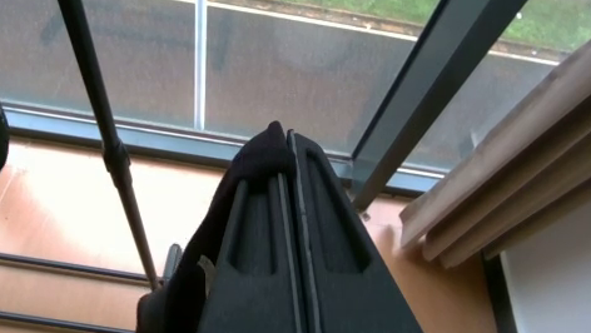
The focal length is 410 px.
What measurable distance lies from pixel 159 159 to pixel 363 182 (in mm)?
735

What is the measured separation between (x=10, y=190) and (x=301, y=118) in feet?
3.411

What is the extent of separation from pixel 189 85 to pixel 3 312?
0.878 meters

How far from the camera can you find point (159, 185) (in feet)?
4.646

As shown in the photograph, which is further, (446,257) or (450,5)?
(446,257)

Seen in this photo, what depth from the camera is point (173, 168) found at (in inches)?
57.50

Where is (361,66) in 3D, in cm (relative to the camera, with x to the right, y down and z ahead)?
(18.9, -28.8, 120.4)

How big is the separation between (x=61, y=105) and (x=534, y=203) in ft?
5.083

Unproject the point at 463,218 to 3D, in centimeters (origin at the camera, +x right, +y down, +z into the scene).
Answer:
(48.9, 15.3, 123.7)

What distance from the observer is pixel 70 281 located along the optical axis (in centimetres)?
120.0

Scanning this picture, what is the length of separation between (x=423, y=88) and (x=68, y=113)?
1.229 metres

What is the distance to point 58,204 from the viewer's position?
1.313 m

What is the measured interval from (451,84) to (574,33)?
346 mm

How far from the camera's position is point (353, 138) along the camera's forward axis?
4.876 ft

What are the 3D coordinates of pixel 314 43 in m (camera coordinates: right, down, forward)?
(0.053, -0.341, 1.137)

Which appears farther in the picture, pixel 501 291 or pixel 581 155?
pixel 501 291

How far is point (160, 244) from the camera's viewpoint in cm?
131.2

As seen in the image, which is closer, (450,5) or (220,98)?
(450,5)

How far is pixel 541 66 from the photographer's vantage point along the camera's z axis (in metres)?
1.128

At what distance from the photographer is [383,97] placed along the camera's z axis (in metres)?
1.296

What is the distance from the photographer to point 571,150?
3.169 ft
